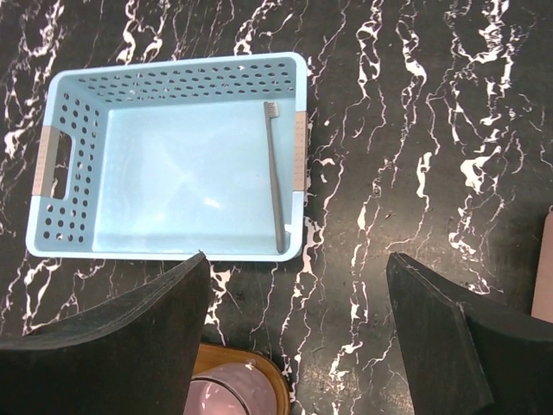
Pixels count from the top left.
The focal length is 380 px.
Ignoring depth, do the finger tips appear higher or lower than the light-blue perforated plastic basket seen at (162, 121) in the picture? Lower
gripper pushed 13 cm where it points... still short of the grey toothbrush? Yes
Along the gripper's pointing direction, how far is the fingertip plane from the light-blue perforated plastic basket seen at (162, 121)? 31.8 cm
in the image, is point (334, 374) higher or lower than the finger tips Lower
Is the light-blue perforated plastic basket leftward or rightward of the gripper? Left
